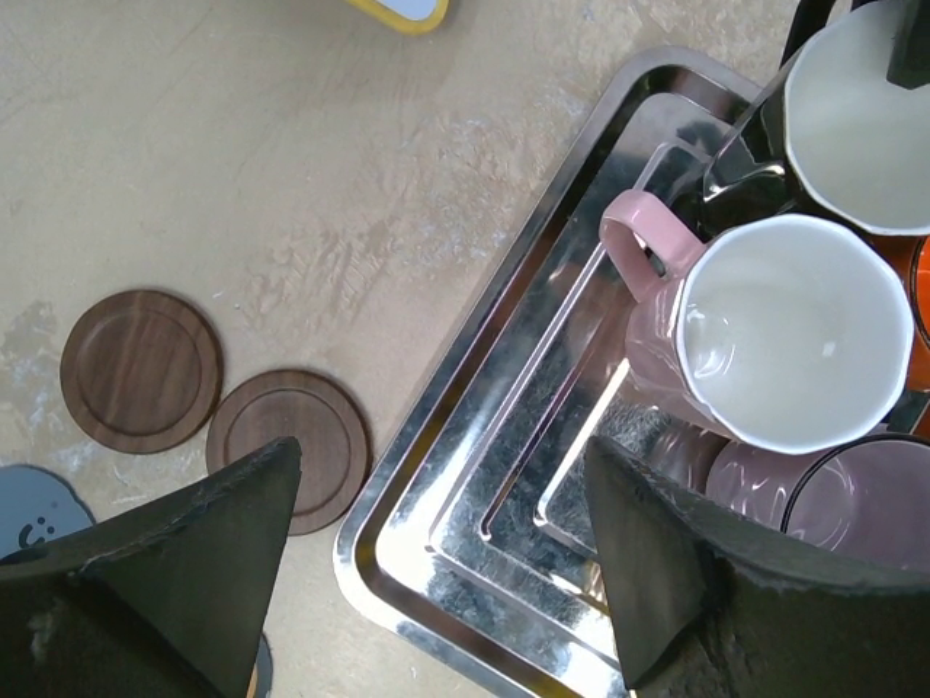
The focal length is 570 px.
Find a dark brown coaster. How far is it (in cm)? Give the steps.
Position in the image: (143, 355)
Edge pixels: (60, 372), (221, 372)
Span in the image = 221 - 60 = 161 px
True span ≈ 9.1 cm
Distance from the camera = focal length * true span / span in the image = 570 * 9.1 / 161 = 32.2 cm
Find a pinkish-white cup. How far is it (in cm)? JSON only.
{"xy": [770, 338], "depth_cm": 23.2}
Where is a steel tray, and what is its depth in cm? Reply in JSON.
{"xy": [467, 541], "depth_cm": 30.8}
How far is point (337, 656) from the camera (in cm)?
30.9
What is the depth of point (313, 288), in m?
0.31
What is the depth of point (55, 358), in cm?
31.4
